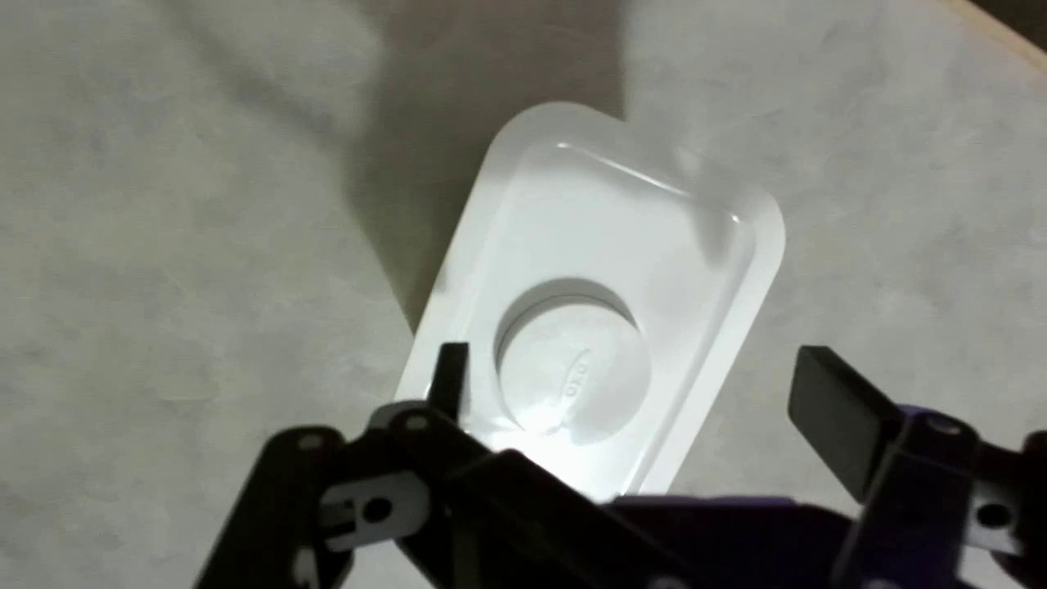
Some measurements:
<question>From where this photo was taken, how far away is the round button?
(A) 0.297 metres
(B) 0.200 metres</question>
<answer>B</answer>
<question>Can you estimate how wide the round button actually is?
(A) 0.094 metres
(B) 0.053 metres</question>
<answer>B</answer>
